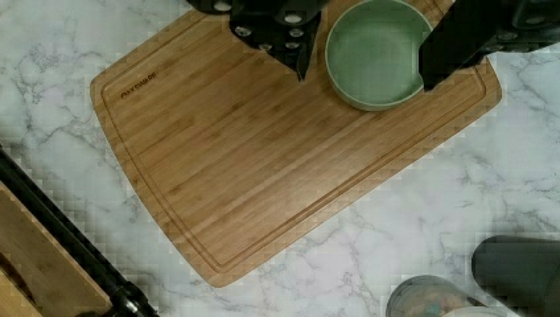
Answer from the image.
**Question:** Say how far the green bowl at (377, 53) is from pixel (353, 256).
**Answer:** About 23.8 centimetres.

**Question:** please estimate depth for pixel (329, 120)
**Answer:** About 47.6 centimetres.

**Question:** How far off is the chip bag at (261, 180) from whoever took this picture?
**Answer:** I can't answer that: there isn't a chip bag in the photo.

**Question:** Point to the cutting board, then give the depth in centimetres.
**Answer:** (264, 152), 47.7 centimetres

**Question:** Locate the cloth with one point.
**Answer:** I don't see the cloth anywhere in the frame.

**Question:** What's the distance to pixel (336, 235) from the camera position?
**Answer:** About 48.1 centimetres.

